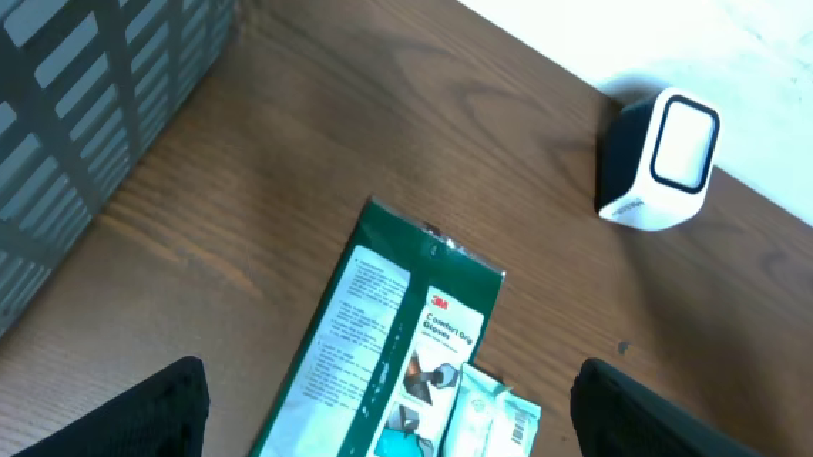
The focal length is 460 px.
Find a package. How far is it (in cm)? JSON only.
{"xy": [359, 416], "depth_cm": 33.4}
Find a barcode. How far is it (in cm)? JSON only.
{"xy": [520, 413], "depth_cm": 38.1}
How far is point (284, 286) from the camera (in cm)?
35.2
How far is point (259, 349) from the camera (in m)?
0.336
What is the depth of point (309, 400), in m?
0.327
